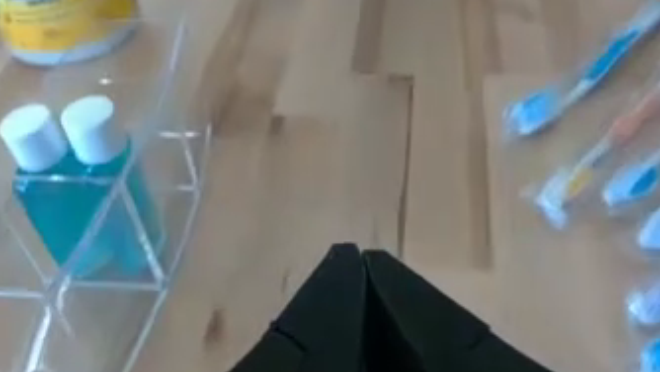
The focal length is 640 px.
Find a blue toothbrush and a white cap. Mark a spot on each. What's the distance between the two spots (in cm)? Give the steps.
Blue toothbrush: pixel (530, 115), depth ≈ 36.4 cm
White cap: pixel (30, 133), depth ≈ 26.6 cm
Gap in the image plane ≈ 24.3 cm
Depth gap = 36.4 - 26.6 = 9.8 cm
Distance = √(gap in the image plane² + depth gap²) = √(24.3² + 9.8²) = 26.2 cm
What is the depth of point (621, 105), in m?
0.378
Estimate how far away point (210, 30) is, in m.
0.493
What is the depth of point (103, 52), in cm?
48.0
